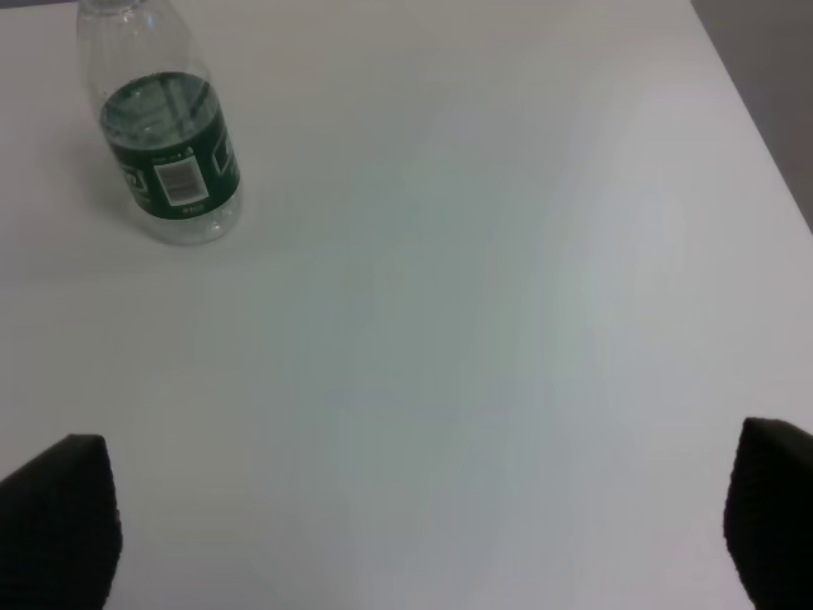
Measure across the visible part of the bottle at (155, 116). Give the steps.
Real size ~ 5.7 cm
Edge pixels: (105, 136), (215, 93)
Apparent size = sqrt((215 - 105)**2 + (136 - 93)**2) = 118 px
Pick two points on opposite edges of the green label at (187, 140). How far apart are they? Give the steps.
Real size ~ 5.6 cm
Edge pixels: (121, 167), (225, 125)
Apparent size = sqrt((225 - 121)**2 + (167 - 125)**2) = 112 px
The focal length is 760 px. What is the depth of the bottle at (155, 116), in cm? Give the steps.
Depth = focal length * real size / apparent size = 760 * 5.7 / 118 = 36.7 cm
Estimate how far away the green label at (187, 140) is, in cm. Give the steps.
Depth = focal length * real size / apparent size = 760 * 5.6 / 112 = 38.0 cm
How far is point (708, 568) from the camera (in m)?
0.33
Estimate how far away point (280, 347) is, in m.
0.40
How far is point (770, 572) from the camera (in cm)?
11.2
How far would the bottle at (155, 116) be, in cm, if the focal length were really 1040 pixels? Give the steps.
Depth = focal length * real size / apparent size = 1040 * 5.7 / 118 = 50.2 cm
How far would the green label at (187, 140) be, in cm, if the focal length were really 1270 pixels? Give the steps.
Depth = focal length * real size / apparent size = 1270 * 5.6 / 112 = 63.5 cm
